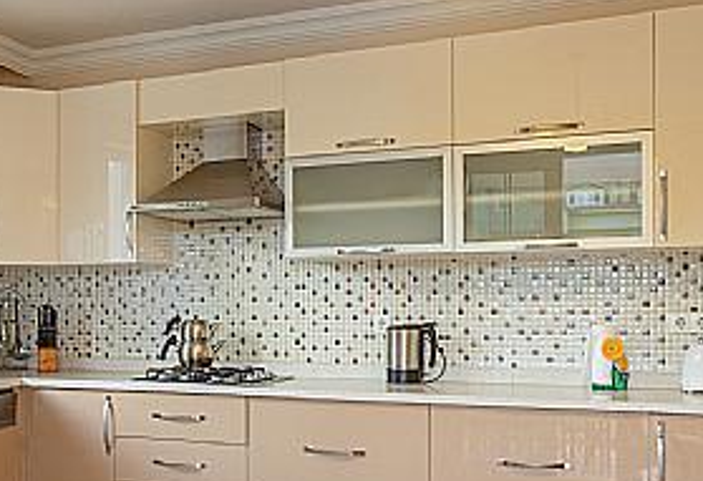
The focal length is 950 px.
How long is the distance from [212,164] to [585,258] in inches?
61.6

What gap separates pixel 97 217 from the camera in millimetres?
4055

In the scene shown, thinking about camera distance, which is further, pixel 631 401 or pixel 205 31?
pixel 205 31

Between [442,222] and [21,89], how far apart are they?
1995 mm

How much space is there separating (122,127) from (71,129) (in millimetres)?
261

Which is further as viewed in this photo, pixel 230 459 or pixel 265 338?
pixel 265 338

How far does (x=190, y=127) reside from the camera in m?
4.24

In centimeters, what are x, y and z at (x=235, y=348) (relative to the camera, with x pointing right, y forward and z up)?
(-52, 418, -48)

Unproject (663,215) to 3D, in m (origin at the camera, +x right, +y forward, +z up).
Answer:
(1.03, 3.32, 0.08)

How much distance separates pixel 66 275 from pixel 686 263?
2.73 m

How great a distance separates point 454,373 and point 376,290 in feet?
1.53

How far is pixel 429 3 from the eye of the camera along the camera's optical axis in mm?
3909

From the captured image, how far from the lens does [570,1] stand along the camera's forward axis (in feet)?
12.4

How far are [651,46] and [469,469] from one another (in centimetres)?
154

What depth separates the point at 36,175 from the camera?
13.4 feet

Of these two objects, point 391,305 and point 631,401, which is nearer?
point 631,401

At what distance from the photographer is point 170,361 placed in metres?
4.27

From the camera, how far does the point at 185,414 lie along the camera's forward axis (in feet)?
11.5

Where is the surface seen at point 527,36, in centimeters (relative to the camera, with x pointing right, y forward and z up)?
(61, 351, 71)

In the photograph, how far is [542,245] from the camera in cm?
346

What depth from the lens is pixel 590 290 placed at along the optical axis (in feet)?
12.2
